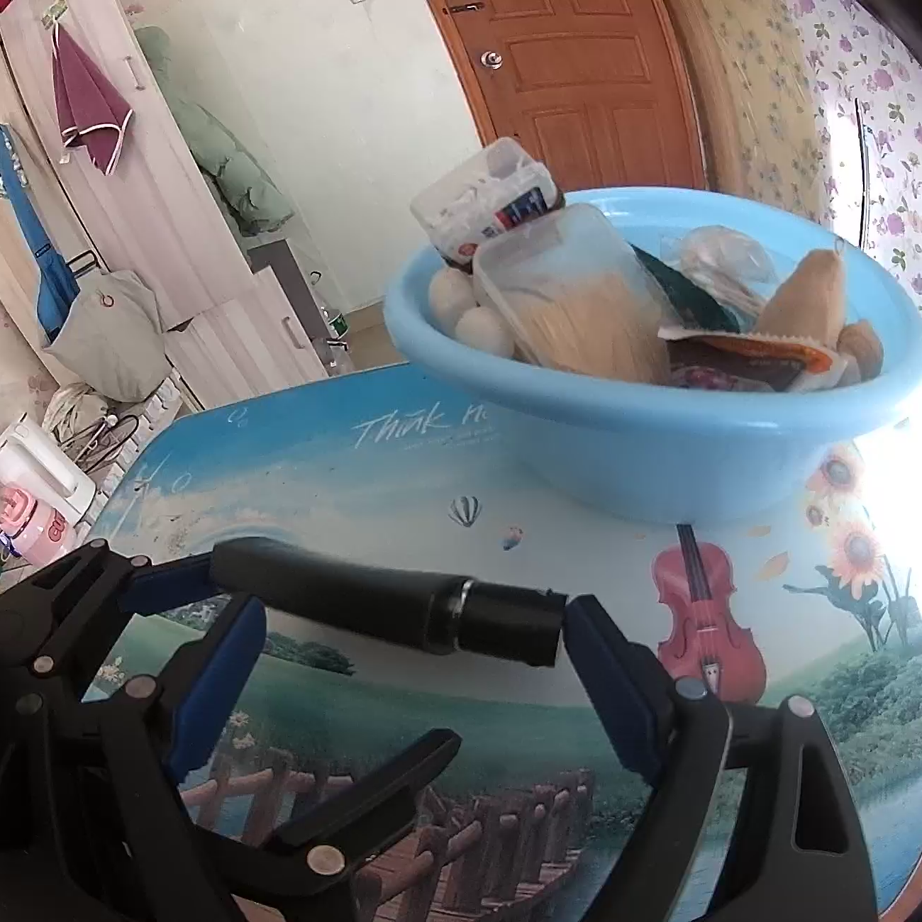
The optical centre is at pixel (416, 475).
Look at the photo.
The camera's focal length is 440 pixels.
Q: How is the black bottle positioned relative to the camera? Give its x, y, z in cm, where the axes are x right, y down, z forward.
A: (-1.4, 3.0, 11.7)
